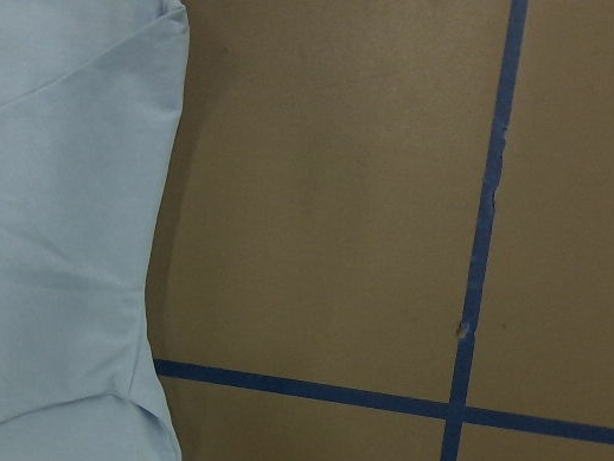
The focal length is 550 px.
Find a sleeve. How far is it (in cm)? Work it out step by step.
Position in the image: (25, 206)
Opposite edges: (30, 93), (143, 368)
Apparent span = √((143 - 30)² + (368 - 93)²) = 297 px
True span ≈ 18.6 cm
Depth = focal length · true span / apparent span = 550 · 18.6 / 297 = 34.4 cm
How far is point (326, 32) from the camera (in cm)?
34.1
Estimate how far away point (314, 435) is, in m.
0.34
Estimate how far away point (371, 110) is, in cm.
33.9
